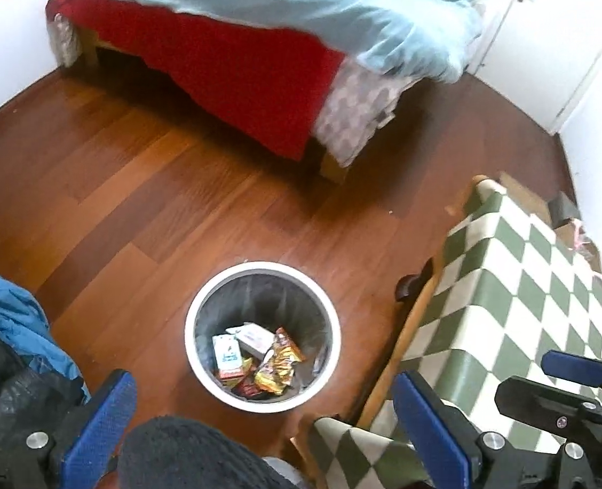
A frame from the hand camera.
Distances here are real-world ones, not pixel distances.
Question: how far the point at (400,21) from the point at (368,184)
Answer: 60 cm

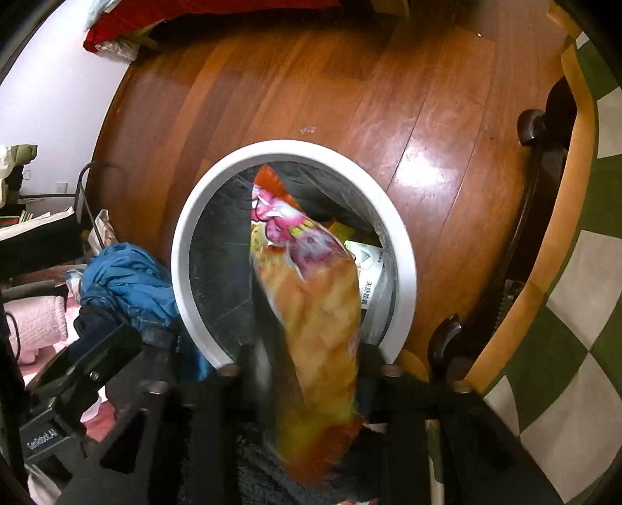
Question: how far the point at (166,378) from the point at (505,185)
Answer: 77 cm

